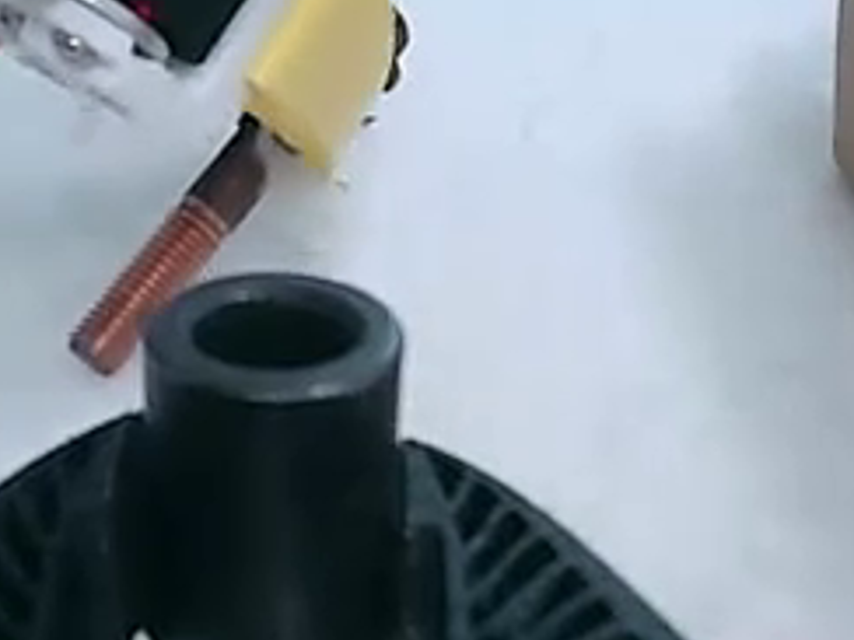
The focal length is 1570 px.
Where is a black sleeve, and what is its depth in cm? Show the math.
Position in the image: (278, 512)
Endpoints: (156, 530), (405, 533)
Span in the image = sqrt((405 - 156)**2 + (533 - 530)**2) = 249 px
Real span ~ 1.9 cm
Depth = focal length * real span / span in the image = 1570 * 1.9 / 249 = 12.0 cm
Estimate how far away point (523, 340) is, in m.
0.24
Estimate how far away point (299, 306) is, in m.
0.13
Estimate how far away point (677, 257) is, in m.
0.25
